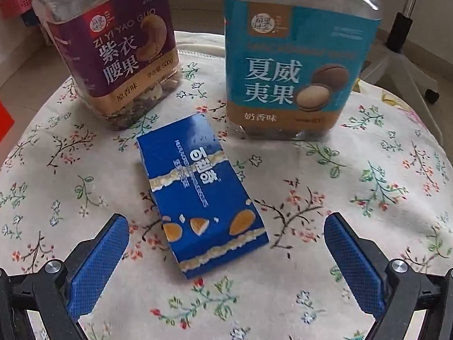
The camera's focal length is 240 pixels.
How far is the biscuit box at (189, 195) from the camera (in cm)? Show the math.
True size ≈ 5.2 cm
Edge pixels: (159, 210), (236, 175)
Size in the image = √((236 − 159)² + (210 − 175)²) = 85 px
Depth = focal length × true size ÷ size in the image = 240 × 5.2 ÷ 85 = 14.7 cm
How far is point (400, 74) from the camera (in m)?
0.518
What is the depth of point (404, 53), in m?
0.816
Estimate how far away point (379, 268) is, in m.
0.065
